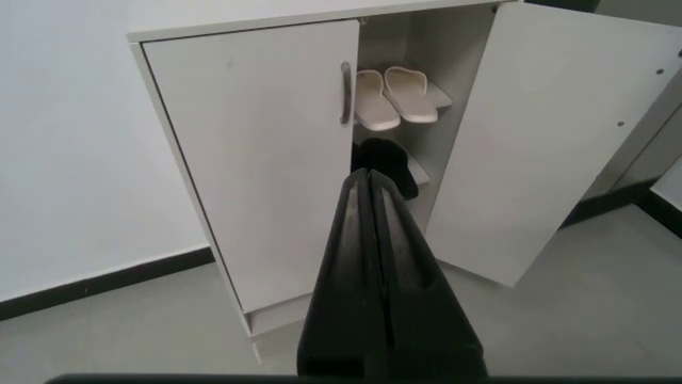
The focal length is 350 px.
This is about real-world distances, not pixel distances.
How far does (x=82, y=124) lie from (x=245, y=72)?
20.27 inches

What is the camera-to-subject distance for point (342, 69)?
1.652 ft

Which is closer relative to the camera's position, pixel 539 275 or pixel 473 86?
pixel 473 86

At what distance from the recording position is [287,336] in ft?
3.389

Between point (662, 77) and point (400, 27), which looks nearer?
point (662, 77)

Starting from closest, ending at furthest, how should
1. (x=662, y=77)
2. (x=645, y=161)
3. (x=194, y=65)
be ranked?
(x=194, y=65) → (x=662, y=77) → (x=645, y=161)

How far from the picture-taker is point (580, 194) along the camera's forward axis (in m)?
0.701

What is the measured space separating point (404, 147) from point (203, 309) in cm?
78.6

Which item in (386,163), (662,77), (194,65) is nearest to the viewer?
(194,65)

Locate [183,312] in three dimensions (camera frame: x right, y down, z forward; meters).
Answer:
(-0.476, 0.359, 1.062)

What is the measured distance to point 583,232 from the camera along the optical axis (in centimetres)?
132.8

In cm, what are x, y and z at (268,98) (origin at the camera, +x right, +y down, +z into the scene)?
(-10.1, -13.6, 49.4)

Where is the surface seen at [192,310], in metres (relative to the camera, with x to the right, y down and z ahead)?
(-0.452, 0.356, 1.066)

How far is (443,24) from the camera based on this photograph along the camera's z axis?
73.1 centimetres

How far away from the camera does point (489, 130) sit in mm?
702

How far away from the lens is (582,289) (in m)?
1.171

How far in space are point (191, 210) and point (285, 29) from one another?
717 millimetres

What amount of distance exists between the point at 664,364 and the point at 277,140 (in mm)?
1302

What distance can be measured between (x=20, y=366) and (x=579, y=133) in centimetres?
146.6

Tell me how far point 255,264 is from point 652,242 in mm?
1489

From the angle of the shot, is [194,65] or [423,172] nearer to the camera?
[194,65]

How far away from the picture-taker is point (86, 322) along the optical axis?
3.371ft

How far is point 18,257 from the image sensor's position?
0.914 metres
